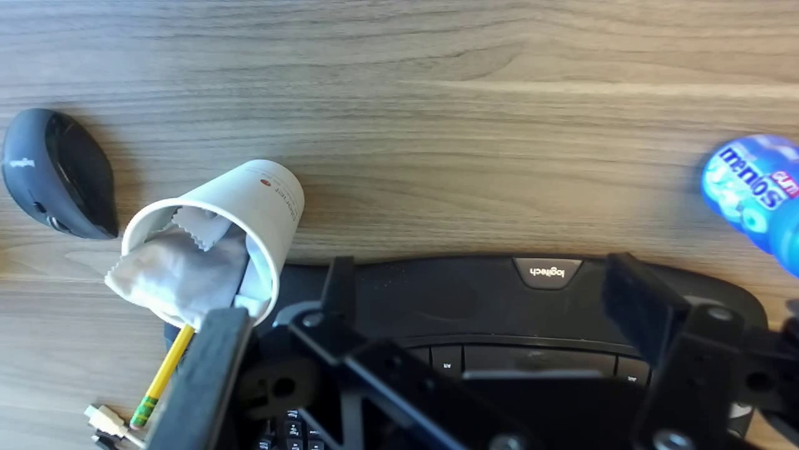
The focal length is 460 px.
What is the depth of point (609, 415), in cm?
8.5
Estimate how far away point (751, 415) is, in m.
0.377
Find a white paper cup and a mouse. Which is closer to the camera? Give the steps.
White paper cup: at (253, 194), depth ≈ 27.2 cm
Mouse: at (57, 166), depth ≈ 31.8 cm
Comparison: 27.2 < 31.8
Closer: white paper cup
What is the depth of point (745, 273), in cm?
33.1
